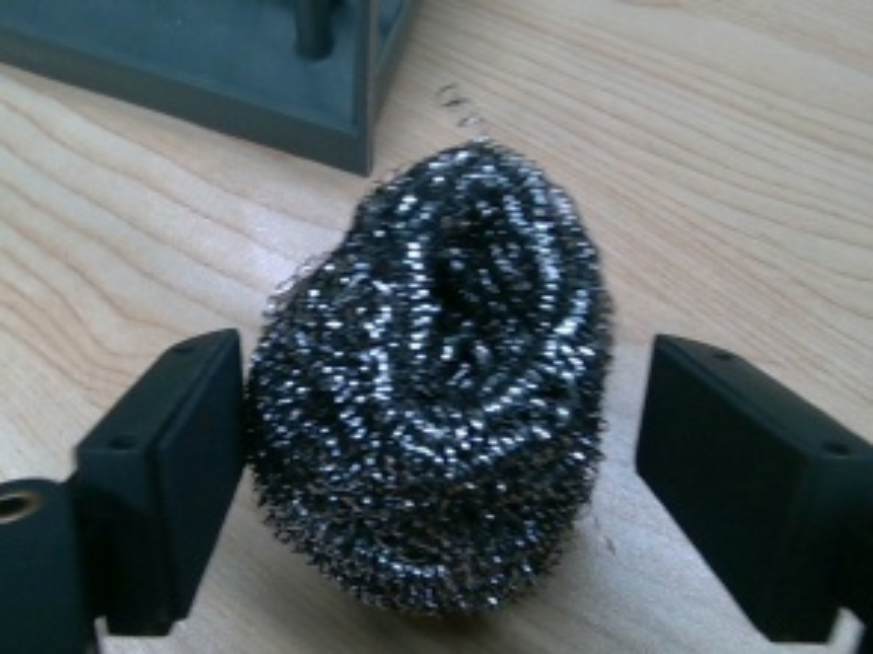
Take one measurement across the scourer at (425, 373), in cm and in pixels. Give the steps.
Physical size ≈ 4.5 cm
Endpoints: (254, 359), (602, 389)
Apparent size = sqrt((602 - 254)^2 + (389 - 359)^2) = 349 px
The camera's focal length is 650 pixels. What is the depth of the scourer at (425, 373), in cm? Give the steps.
Distance from the camera = focal length * physical size / apparent size = 650 * 4.5 / 349 = 8.4 cm
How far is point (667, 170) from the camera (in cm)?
15.8
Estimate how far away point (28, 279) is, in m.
0.144
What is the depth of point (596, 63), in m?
0.173
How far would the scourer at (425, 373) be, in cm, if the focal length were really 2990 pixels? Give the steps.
Distance from the camera = focal length * physical size / apparent size = 2990 * 4.5 / 349 = 38.6 cm
